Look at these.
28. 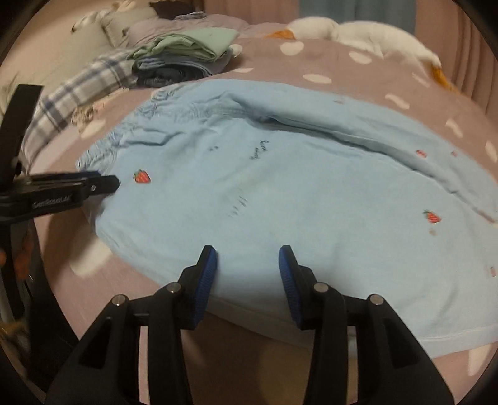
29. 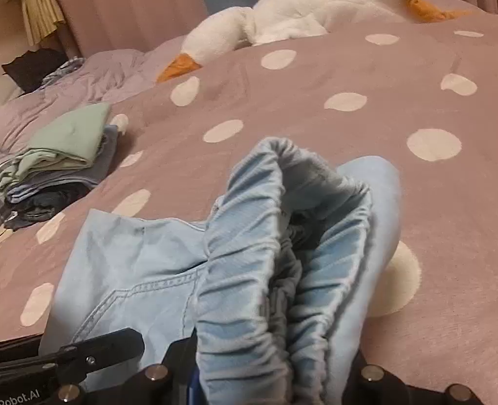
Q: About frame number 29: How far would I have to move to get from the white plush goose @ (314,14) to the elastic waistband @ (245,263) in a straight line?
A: 716 millimetres
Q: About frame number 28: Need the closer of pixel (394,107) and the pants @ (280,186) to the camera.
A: the pants @ (280,186)
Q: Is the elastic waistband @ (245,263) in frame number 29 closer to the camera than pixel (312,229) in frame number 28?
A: yes
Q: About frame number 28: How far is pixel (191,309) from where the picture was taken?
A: 68 millimetres
